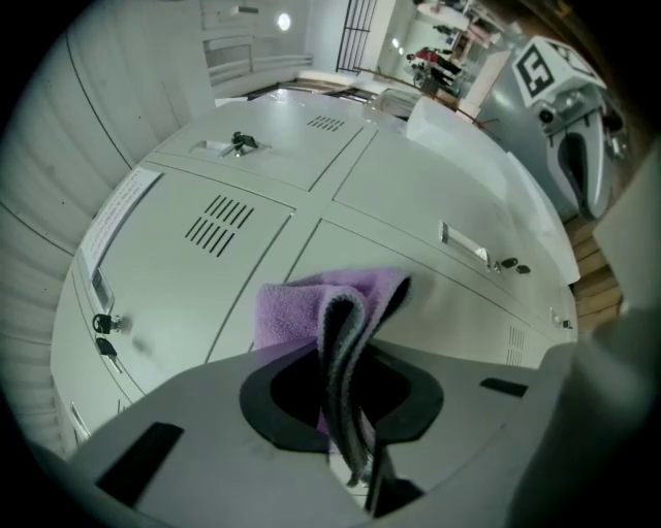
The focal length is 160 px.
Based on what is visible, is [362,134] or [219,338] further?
[362,134]

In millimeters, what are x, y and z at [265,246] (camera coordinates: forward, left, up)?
(142, 65, 15)

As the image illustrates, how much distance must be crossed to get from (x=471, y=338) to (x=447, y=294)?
6.3 cm

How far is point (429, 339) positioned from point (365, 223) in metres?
0.14

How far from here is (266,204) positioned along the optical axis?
161mm

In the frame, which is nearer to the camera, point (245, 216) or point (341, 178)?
point (245, 216)

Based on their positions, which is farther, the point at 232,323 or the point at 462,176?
the point at 462,176

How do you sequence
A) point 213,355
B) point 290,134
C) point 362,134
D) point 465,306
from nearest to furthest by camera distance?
1. point 213,355
2. point 465,306
3. point 290,134
4. point 362,134

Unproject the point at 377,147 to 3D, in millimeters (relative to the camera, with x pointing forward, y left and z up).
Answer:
(244, -81, 211)

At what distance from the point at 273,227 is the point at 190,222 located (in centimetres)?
10.5

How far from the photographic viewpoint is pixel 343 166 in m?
0.20

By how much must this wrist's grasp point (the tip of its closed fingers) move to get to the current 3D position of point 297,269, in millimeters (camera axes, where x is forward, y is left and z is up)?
(28, 40, 47)

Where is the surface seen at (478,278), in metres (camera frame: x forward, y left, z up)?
(0.166, -0.197, -0.023)

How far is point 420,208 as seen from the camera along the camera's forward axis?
0.637 ft

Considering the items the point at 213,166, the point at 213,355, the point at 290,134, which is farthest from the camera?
the point at 290,134

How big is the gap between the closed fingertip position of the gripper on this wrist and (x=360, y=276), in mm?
46

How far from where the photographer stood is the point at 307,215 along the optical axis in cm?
16.2

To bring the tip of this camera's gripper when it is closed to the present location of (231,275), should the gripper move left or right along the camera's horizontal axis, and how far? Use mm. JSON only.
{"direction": "left", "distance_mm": 100}

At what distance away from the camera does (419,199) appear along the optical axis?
0.20 m

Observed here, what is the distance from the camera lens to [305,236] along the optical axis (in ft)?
0.50

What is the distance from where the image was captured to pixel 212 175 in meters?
0.17

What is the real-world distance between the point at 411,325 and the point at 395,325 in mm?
18

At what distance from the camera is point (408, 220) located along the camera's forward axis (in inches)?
7.13

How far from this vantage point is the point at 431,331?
132 millimetres

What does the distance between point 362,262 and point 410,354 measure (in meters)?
0.09

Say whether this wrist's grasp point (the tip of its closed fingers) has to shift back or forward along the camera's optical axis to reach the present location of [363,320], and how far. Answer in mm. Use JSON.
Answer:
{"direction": "back", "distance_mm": 34}

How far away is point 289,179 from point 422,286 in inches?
7.88
